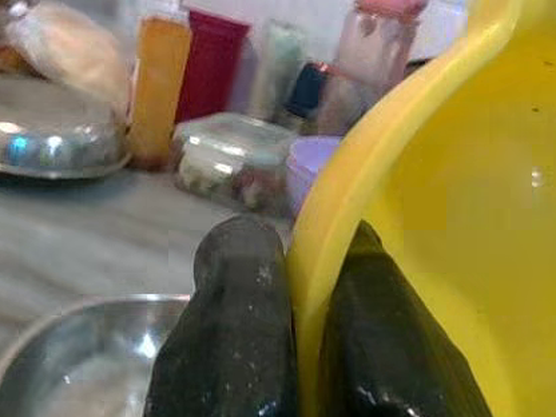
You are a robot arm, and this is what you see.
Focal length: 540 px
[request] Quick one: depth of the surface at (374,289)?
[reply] 6.8 centimeters.
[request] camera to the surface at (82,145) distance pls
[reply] 44.3 centimeters.
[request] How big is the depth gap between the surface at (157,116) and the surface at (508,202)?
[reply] 39.9 centimeters.
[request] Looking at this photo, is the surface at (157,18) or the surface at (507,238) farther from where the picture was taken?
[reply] The surface at (157,18).
